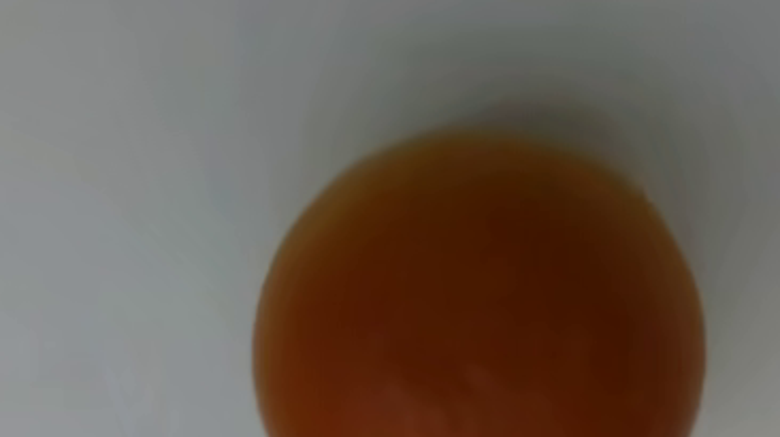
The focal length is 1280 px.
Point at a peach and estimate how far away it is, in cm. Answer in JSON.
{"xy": [476, 348], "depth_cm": 17.8}
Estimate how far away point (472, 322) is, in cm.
17.9
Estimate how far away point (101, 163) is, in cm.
22.7
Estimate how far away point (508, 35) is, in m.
0.217
